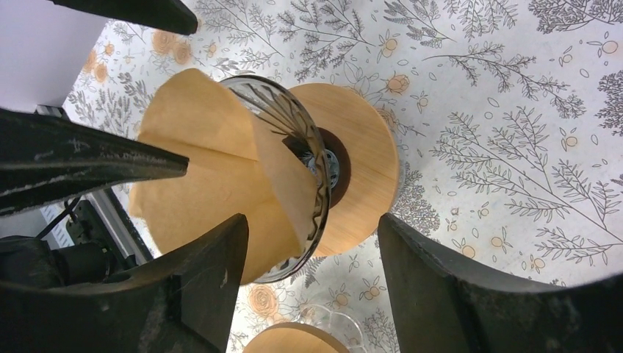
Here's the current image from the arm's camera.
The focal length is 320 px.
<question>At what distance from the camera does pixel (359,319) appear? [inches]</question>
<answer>12.6 inches</answer>
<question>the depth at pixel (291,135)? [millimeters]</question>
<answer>219 millimeters</answer>
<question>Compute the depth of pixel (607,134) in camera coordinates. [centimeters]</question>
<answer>23.6 centimeters</answer>
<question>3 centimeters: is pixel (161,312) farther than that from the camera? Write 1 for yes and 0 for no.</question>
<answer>1</answer>
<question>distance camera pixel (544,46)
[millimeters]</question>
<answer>251 millimeters</answer>
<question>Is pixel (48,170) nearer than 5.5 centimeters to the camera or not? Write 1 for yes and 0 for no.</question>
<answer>0</answer>
